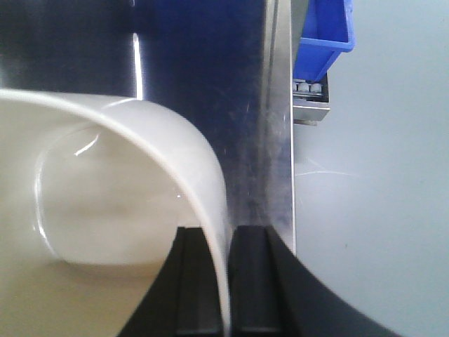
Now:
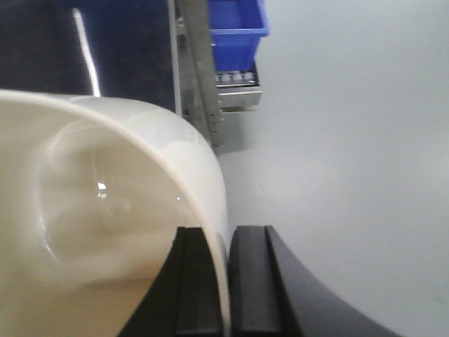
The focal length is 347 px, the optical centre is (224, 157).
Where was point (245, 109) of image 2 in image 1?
[306, 122]
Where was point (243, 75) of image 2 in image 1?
[310, 85]
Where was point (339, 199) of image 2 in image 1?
[392, 237]
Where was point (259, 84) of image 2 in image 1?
[327, 100]
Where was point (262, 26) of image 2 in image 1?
[347, 40]
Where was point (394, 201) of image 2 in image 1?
out of view
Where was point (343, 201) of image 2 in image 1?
[396, 239]
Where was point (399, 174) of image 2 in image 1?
out of view
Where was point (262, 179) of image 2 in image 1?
[310, 199]
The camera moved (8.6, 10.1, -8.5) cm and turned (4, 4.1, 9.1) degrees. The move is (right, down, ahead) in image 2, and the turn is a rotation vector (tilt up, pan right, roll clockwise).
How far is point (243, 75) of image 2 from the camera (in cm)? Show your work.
Match in image 1: (310, 85)
Lens distortion: small
Without the rotation = (310, 85) rotated by (-4, -4.1, -9.1) degrees = (273, 100)
Shift in x = 273 - 243 = 30 px
Pixels from centre = 273 - 224 = 49 px
Depth = (focal length * move right - pixels from centre * move ahead) / shift = (347 * 8.6 - 49 * (-8.5)) / 30 = (2984.2 - (-416.5)) / 30 = 3400.7 / 30 = 113.4 cm
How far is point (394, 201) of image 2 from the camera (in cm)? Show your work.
Match in image 1: out of view, so can't triangulate
Estimated depth ≈ 117.7 cm
